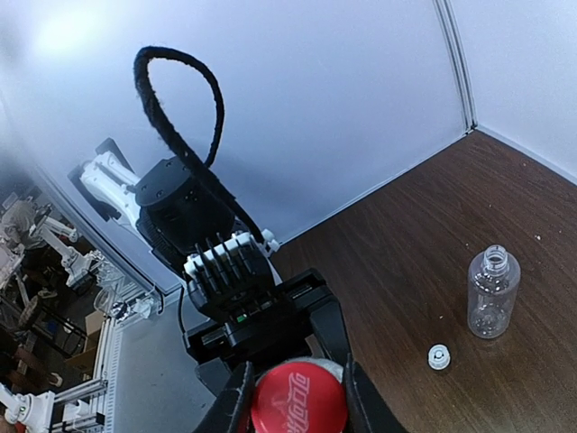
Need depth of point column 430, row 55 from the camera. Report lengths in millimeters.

643 mm

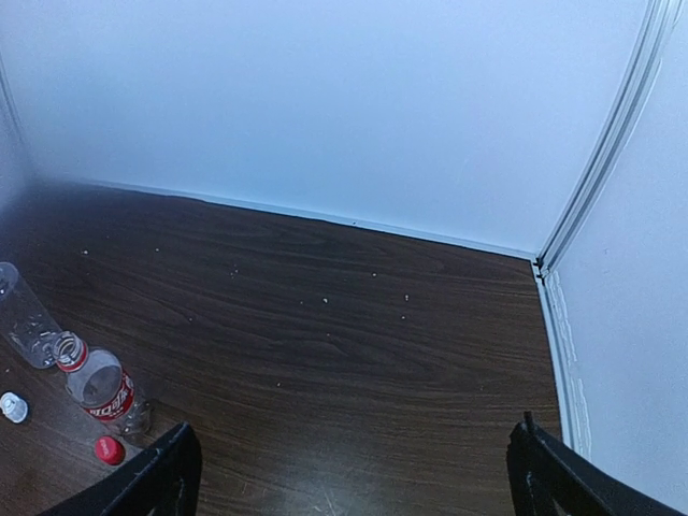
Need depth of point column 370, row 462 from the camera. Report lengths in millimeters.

339 mm

